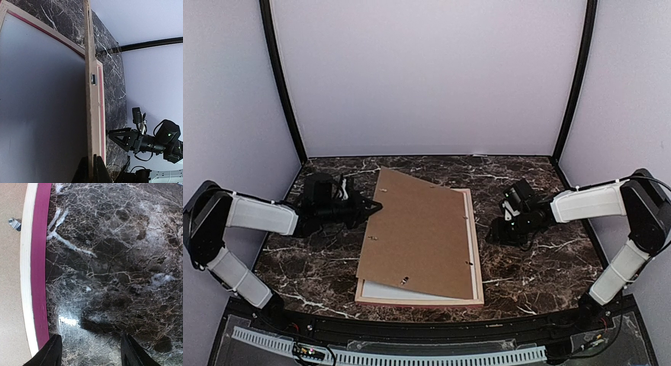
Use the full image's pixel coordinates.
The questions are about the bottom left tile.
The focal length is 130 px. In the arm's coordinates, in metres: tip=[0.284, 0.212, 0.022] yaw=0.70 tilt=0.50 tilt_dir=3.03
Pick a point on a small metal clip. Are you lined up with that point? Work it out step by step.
Small metal clip: pixel (14, 223)
Spot straight below the gripper: (96, 333)
Offset right in the image ≈ -0.086 m
Offset up in the image ≈ 0.104 m
Image right, in the arm's axes = (cos(yaw), sin(yaw)) = (cos(0.70), sin(0.70)) = (0.765, 0.644)
Image up, in the arm's axes = (-sin(yaw), cos(yaw)) = (-0.644, 0.765)
Move = offset right × image right + offset up × image up = -0.086 × (0.765, 0.644) + 0.104 × (-0.644, 0.765) = (-0.133, 0.024) m
Goal = tip + move = (0.284, 0.212) + (-0.133, 0.024) = (0.151, 0.236) m
Length of the move = √((-0.133)² + 0.024²) = 0.135 m
Lined up (within 0.02 m)? 0.135 ≥ 0.02, so no
